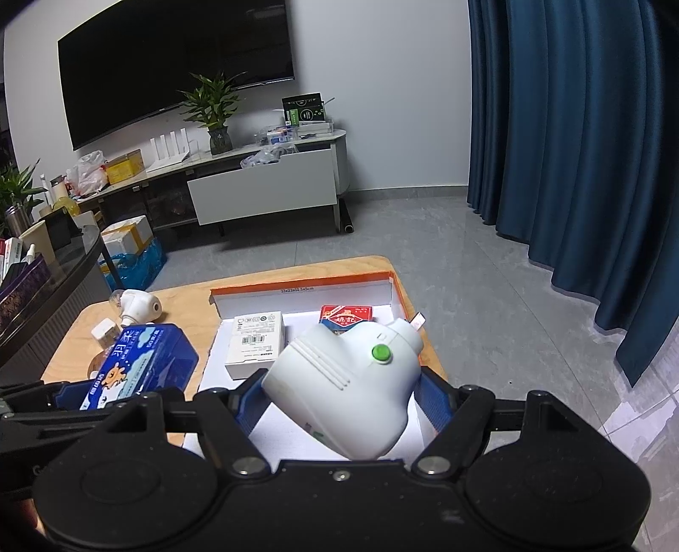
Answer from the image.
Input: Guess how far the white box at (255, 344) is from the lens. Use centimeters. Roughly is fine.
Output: About 32 centimeters from the camera.
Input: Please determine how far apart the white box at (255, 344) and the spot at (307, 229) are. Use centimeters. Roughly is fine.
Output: Straight line: 125 centimeters.
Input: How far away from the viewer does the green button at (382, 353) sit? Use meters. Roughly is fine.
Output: Maybe 0.11 meters.
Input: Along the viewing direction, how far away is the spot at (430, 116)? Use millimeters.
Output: 1407 millimeters.
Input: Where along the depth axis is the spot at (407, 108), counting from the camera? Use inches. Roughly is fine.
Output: Close to 55 inches.
